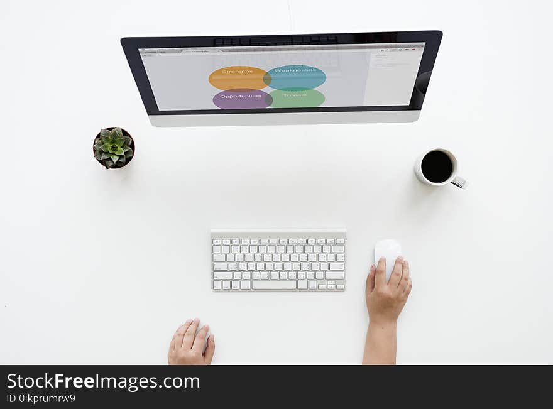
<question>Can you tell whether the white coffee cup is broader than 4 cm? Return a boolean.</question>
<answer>True</answer>
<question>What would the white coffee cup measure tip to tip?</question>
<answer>That's around 11.1 cm.</answer>
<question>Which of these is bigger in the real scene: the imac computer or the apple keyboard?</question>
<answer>The imac computer is physically larger.</answer>
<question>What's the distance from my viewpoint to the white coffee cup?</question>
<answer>Approximately 102.1 cm.</answer>
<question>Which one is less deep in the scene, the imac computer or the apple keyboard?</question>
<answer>The closer one is the imac computer.</answer>
